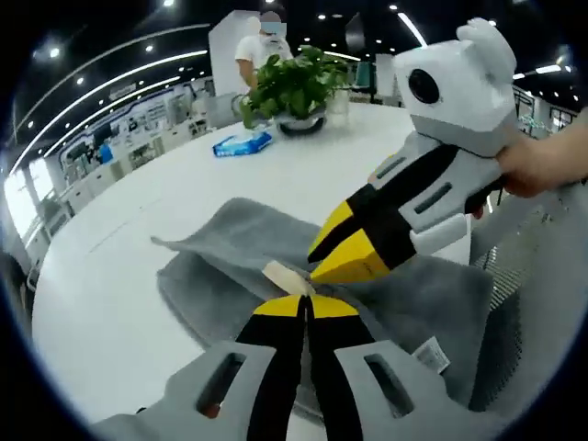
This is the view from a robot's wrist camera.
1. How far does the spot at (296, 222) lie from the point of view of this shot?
25 centimeters
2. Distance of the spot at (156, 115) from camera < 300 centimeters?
Nope
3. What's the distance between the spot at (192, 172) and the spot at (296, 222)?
41 centimeters
